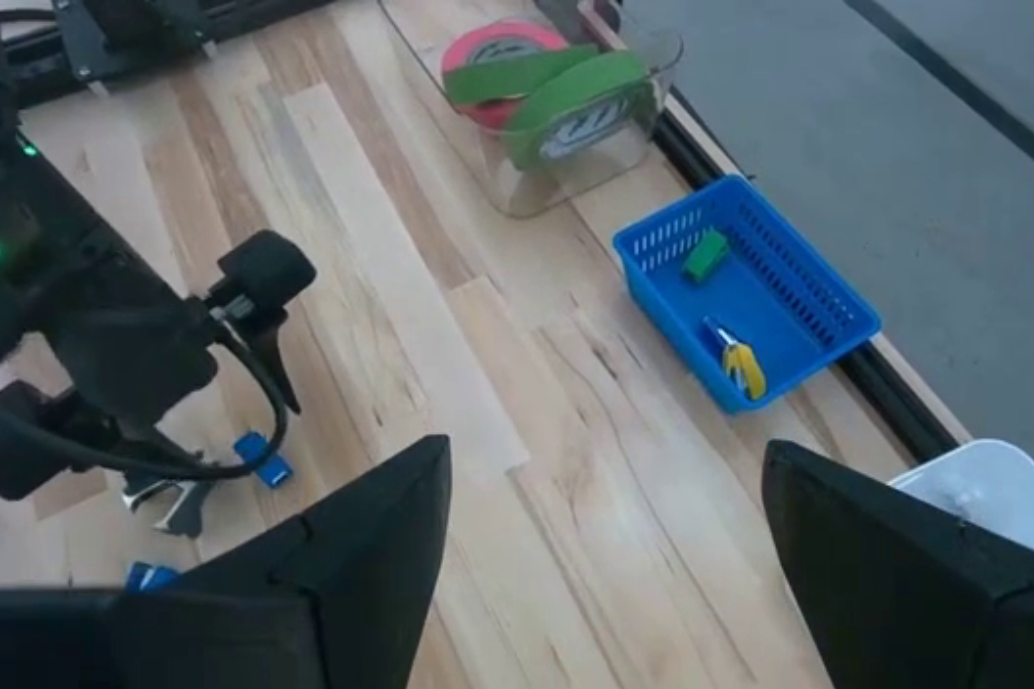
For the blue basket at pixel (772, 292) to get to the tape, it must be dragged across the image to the left.
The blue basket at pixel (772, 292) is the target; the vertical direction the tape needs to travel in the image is down.
